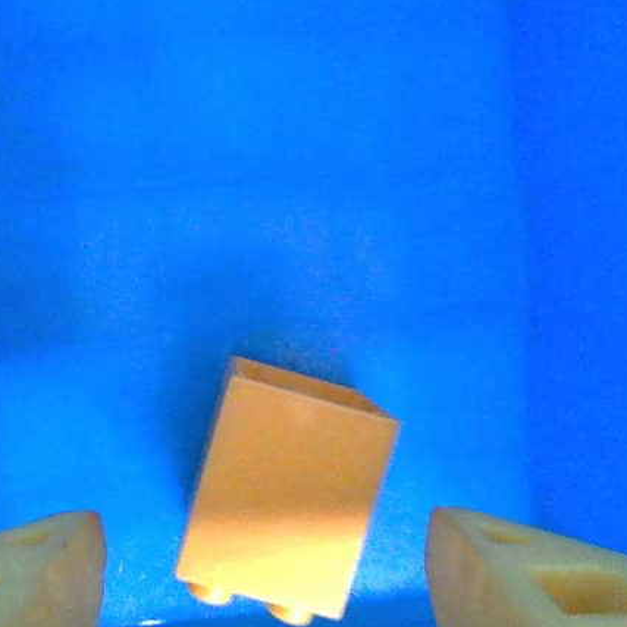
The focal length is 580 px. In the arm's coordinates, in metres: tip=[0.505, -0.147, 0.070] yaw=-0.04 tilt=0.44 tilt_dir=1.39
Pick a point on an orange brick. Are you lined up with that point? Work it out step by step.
Orange brick: pixel (288, 498)
Spot straight below the gripper: (259, 521)
Error right in the picture ≈ 0.005 m
Error up in the picture ≈ 0.004 m
Picture right, in the arm's axes = (cos(yaw), sin(yaw)) = (cos(-0.04), sin(-0.04)) = (0.999, -0.040)
Picture up, in the arm's axes = (-sin(yaw), cos(yaw)) = (0.040, 0.999)
Move = error right × picture right + error up × picture up = 0.005 × (0.999, -0.040) + 0.004 × (0.040, 0.999) = (0.005, 0.004) m
Goal = tip + move = (0.505, -0.147) + (0.005, 0.004) = (0.510, -0.143) m
Distance to move = √(0.005² + 0.004²) = 0.006 m
Lined up (within 0.02 m)? 0.006 < 0.02, so yes
